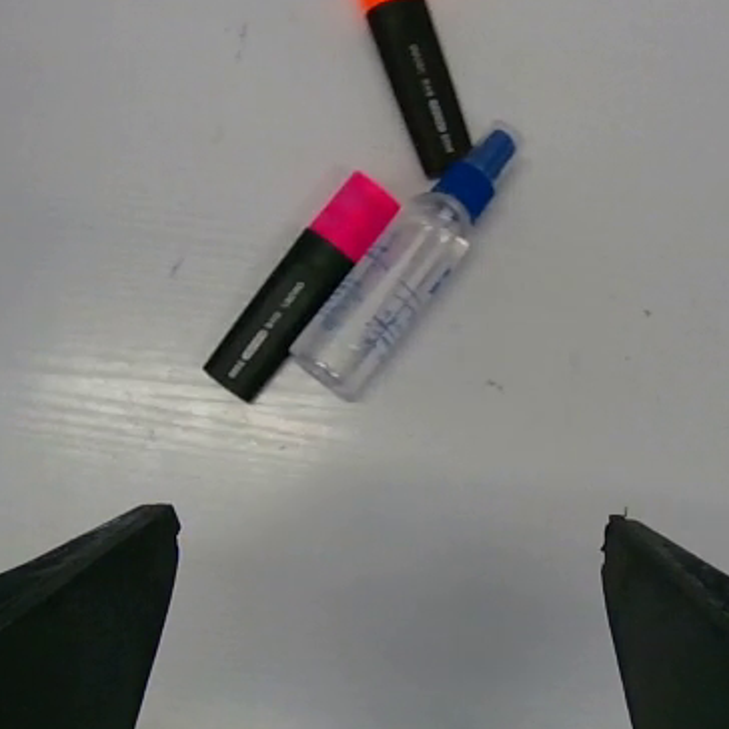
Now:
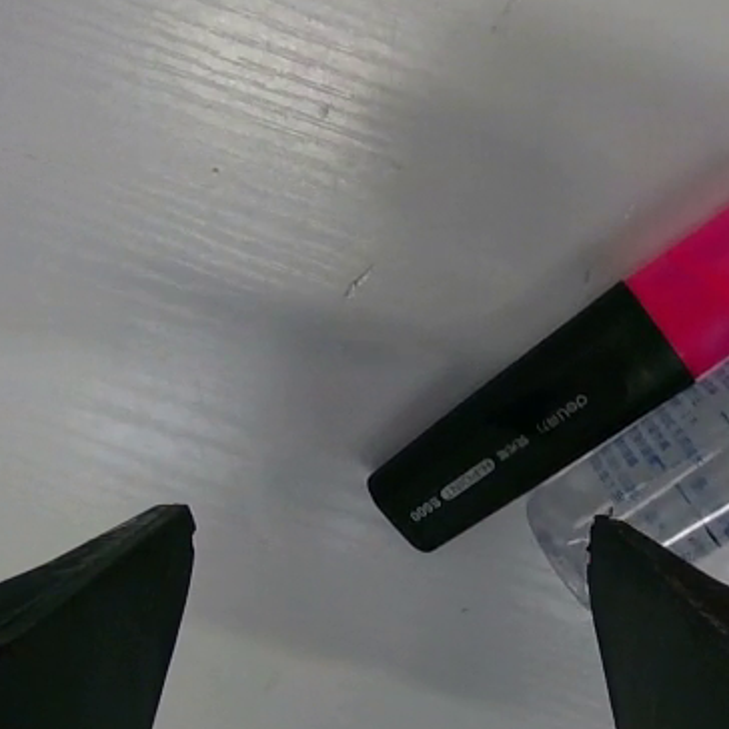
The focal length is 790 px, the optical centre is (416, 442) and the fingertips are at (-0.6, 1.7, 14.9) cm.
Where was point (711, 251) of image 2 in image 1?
[342, 202]
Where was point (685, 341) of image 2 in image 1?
[345, 246]
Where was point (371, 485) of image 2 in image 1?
[205, 368]
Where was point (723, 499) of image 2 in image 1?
[390, 314]
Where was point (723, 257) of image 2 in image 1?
[349, 204]
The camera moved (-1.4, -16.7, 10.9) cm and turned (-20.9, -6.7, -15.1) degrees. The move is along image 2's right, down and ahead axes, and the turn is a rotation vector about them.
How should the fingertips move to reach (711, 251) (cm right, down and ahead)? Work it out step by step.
Match in image 1: (342, 202)
Lens distortion: small
With the camera's turn undone = (342, 202) rotated by (20.9, 6.7, 15.1) degrees = (551, -169)
Disparity in y = -169 - 251 = -420 px
Pixels from centre = -169 - 442 = -611 px
Depth = (focal length · move down - pixels from centre · move ahead) / disparity = (790 · (-16.7) - (-611) · 10.9) / (-420) = (-13193 - (-6659.9)) / (-420) = -6533.1 / (-420) = 15.6 cm
Right of the camera = (x - centre x) · depth / focal length = (711 - 416) · 15.6 / 790 = 5.8 cm
Down from the camera = (y - centre y) · depth / focal length = (251 - 442) · 15.6 / 790 = -3.8 cm
Offset = (right, down, depth) - fingertips = (5.8, -3.8, 15.6) - (-0.6, 1.7, 14.9) = (6.4, -5.5, 0.7) cm
Between the fingers? no
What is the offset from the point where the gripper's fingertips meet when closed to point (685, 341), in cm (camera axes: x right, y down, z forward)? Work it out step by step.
Match in image 1: (345, 246)
Lens distortion: small
With the camera's turn undone = (345, 246) rotated by (20.9, 6.7, 15.1) degrees = (539, -106)
Disparity in y = -106 - 341 = -447 px
Pixels from centre = -106 - 442 = -548 px
Depth = (focal length · move down - pixels from centre · move ahead) / disparity = (790 · (-16.7) - (-548) · 10.9) / (-447) = (-13193 - (-5973.2)) / (-447) = -7219.8 / (-447) = 16.2 cm
Right of the camera = (x - centre x) · depth / focal length = (685 - 416) · 16.2 / 790 = 5.5 cm
Down from the camera = (y - centre y) · depth / focal length = (341 - 442) · 16.2 / 790 = -2.1 cm
Offset = (right, down, depth) - fingertips = (5.5, -2.1, 16.2) - (-0.6, 1.7, 14.9) = (6.1, -3.8, 1.3) cm
Between the fingers? no
